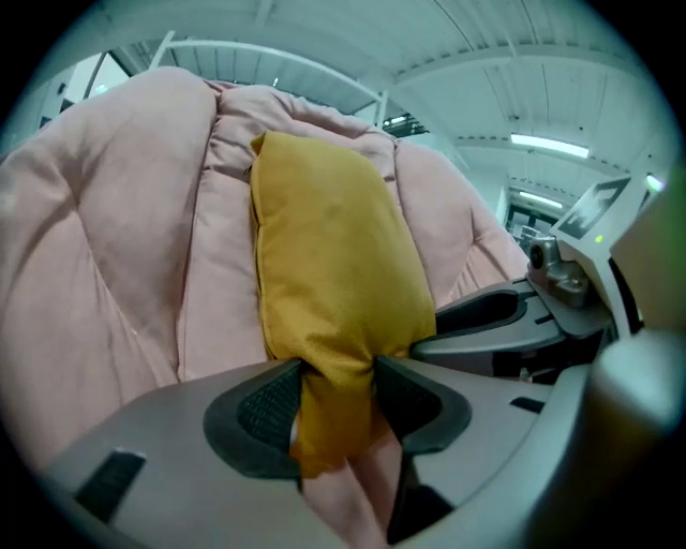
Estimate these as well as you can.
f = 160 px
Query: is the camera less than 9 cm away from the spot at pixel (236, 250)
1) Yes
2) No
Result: 2
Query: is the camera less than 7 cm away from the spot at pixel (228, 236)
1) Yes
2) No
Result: 2
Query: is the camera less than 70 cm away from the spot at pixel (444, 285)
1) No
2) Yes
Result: 2
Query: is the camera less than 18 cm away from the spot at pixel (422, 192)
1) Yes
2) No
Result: 2
